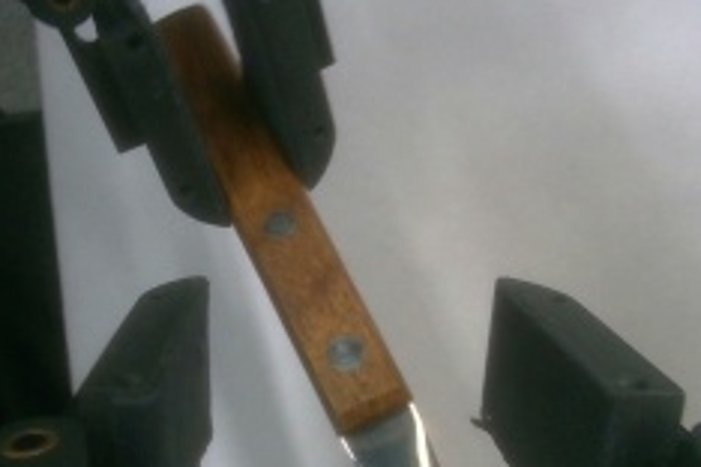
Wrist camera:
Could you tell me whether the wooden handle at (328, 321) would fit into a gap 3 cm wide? Yes
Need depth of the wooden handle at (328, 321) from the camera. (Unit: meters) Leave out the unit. 0.107
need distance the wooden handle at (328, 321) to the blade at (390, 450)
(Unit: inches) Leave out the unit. 0.9
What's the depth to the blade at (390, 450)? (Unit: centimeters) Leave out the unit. 10.0
